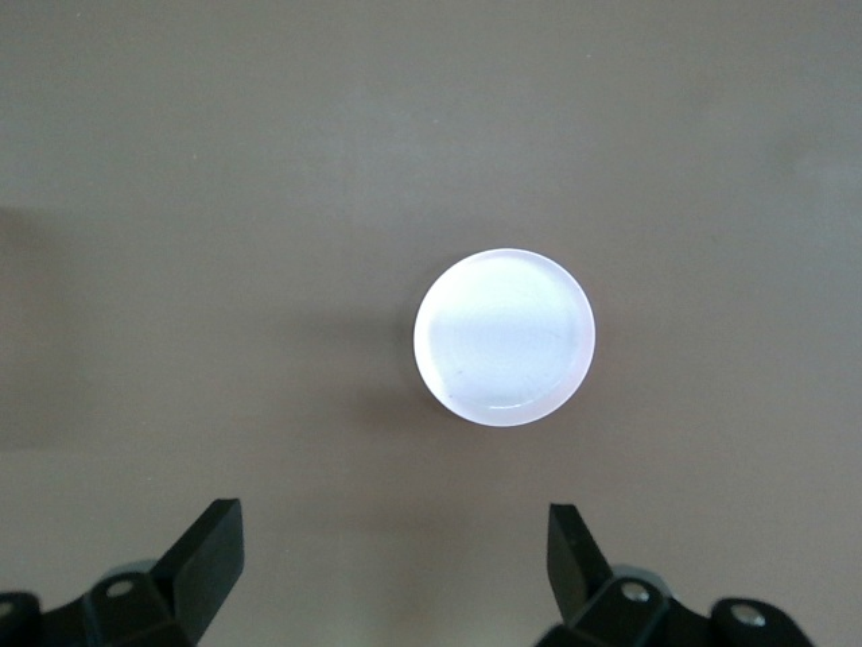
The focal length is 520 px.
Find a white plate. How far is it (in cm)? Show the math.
Pixel: (504, 333)
Edges: (414, 337), (594, 337)
Span in pixels = 594 - 414 = 180 px
Actual span ≈ 18.6 cm
Depth = focal length · actual span / span in pixels = 520 · 18.6 / 180 = 53.7 cm
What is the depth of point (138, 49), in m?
0.498
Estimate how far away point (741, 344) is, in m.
0.557
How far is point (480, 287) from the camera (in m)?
0.538
